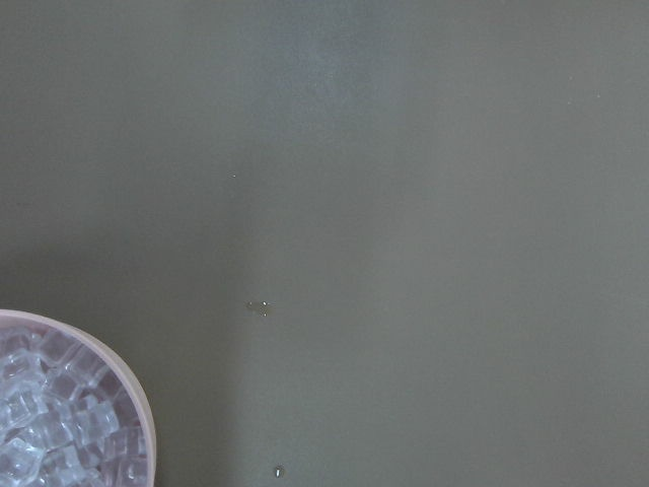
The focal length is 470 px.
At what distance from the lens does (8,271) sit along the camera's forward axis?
1.259 feet

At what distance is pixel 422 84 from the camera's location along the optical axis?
0.433 meters

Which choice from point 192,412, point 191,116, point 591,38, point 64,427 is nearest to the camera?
point 64,427

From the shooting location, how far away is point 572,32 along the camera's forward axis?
452 millimetres

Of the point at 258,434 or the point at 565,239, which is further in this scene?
the point at 565,239

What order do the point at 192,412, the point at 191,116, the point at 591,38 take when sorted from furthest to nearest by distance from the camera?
the point at 591,38 > the point at 191,116 > the point at 192,412

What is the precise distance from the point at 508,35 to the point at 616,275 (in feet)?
0.809

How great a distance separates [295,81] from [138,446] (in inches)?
12.62

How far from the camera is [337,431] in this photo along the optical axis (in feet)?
1.291

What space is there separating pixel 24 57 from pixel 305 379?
36.8cm

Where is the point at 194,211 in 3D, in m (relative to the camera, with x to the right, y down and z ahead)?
(-0.113, -0.026, 0.402)

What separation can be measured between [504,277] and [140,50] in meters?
0.381

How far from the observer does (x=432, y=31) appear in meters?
0.439

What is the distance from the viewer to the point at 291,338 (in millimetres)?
398

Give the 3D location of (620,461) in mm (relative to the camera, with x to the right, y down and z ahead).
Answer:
(261, 194, 413)

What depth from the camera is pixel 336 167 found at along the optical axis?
16.43 inches

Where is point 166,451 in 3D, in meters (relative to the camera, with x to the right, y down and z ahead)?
(-0.129, 0.170, 0.379)

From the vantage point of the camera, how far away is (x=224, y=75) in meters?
0.417

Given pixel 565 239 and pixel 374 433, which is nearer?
pixel 374 433

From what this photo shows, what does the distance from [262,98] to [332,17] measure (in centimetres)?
10.2

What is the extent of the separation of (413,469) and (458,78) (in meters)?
0.350

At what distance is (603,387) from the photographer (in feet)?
1.372

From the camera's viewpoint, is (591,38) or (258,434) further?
(591,38)
